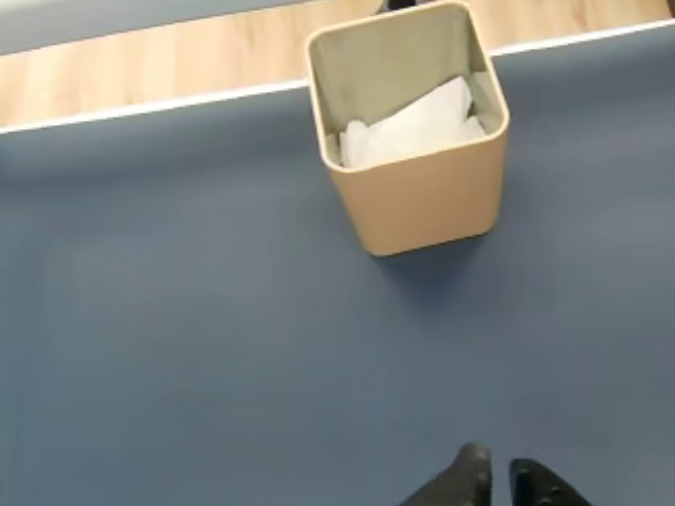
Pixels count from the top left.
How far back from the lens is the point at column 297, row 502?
21.8 centimetres
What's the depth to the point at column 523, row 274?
23.5 centimetres
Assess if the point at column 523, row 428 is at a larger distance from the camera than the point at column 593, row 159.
No
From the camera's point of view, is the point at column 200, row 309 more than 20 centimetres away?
Yes
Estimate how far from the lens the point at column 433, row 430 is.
21.6 centimetres
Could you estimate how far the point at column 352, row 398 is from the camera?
23.0 centimetres
